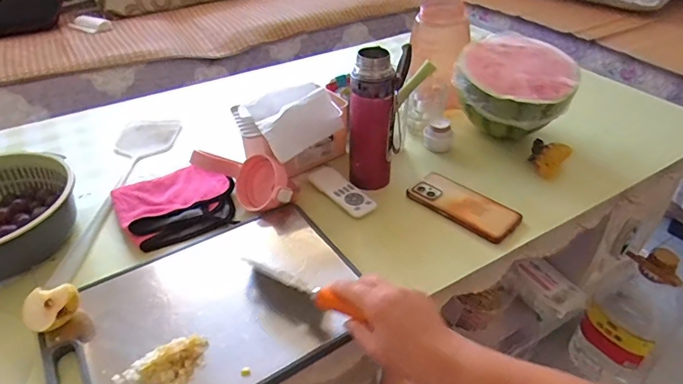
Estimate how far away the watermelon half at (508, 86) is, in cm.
80.3
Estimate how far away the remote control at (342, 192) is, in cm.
72.2
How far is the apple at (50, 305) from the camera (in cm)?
51.7
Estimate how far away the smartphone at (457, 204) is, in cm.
69.1
